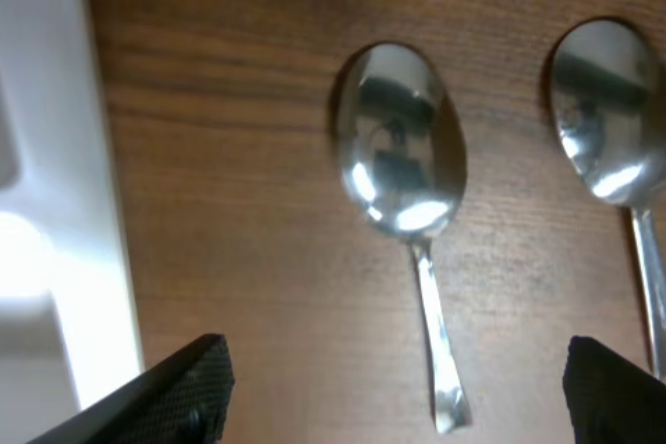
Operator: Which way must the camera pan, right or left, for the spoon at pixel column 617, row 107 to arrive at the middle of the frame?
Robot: Right.
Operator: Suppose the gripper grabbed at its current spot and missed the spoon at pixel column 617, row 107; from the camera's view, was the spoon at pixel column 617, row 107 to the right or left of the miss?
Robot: Right.
